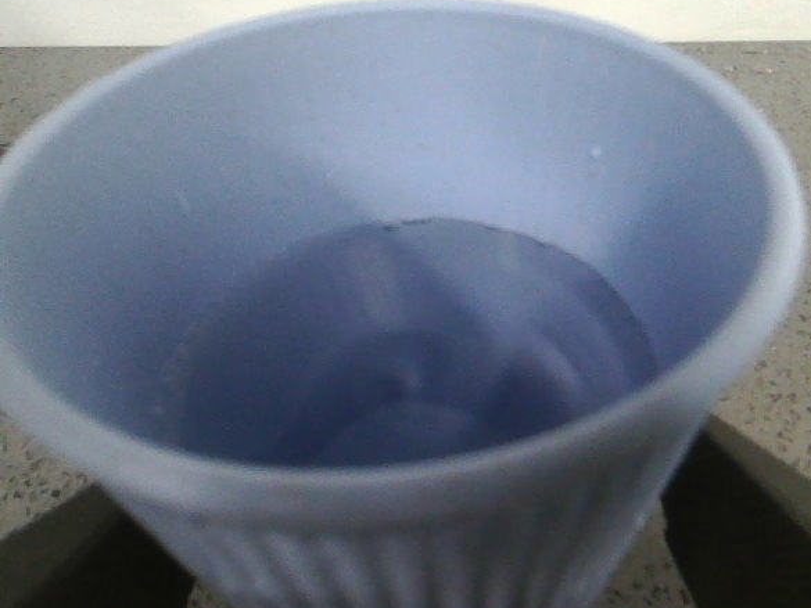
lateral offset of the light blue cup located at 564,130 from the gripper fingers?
0.018 metres to the right
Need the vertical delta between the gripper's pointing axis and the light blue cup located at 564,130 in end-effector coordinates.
0.054 metres up
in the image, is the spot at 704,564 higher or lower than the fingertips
lower
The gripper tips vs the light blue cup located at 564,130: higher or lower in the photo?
lower
